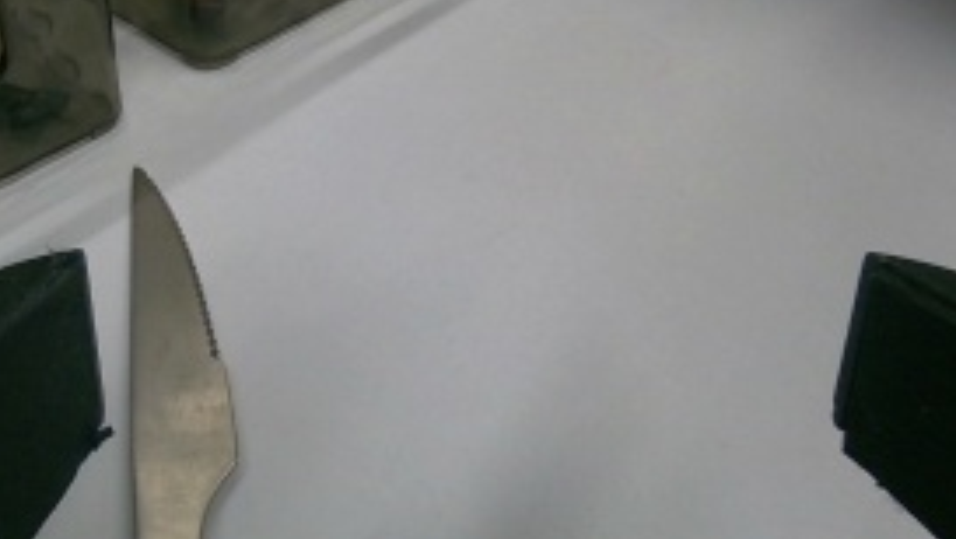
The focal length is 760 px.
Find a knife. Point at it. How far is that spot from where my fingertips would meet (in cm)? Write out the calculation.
Where the fingertips would meet: at (464, 278), depth ≈ 11.4 cm
Knife: at (180, 379), depth ≈ 16.9 cm
Ahead = object depth − fingertip depth = 16.9 − 11.4 = 5.5 cm
Right of the fingertips ≈ -5.8 cm
Down from the fingertips ≈ 2.6 cm
Total distance = √(ahead² + right² + down²) = √(5.5² + (-5.8)² + 2.6²) = 8.4 cm
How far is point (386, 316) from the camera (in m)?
0.193
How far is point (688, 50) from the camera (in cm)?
30.8
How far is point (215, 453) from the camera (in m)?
0.158
